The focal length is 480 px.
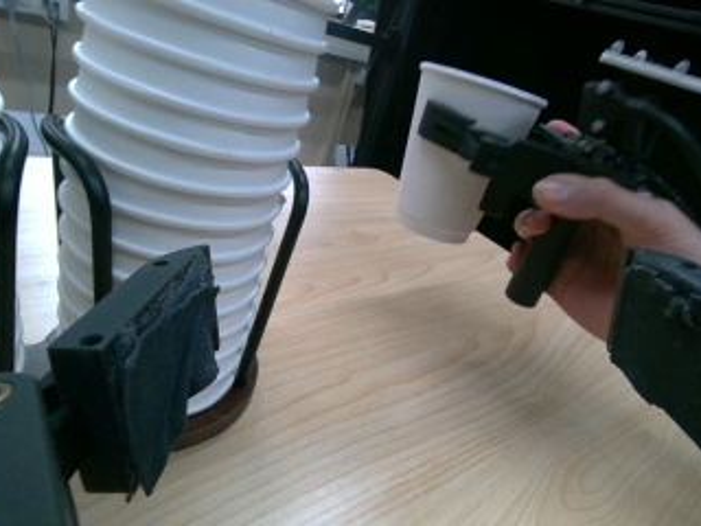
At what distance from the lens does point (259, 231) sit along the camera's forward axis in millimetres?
200

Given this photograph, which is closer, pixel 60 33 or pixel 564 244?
pixel 564 244

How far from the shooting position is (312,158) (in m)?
2.090

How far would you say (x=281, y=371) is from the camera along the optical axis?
286mm

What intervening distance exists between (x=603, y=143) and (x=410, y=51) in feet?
4.612

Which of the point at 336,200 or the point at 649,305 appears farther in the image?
the point at 336,200

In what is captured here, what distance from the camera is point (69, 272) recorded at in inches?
7.55

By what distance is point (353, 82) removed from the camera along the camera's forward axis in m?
1.962

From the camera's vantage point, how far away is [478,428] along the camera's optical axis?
290 mm

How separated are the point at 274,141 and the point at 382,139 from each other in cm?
153.4

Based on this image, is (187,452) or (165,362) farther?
(187,452)

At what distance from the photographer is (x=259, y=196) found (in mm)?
182

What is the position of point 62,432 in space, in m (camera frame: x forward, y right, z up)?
(0.066, -0.039, -0.023)

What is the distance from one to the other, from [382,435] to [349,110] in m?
1.904

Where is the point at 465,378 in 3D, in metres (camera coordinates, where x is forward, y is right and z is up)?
(0.332, 0.081, -0.081)

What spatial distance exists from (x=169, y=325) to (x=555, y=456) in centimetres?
28.1

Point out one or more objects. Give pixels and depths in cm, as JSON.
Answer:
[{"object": "cup", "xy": [439, 196], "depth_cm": 32.6}]

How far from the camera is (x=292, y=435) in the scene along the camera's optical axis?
247mm
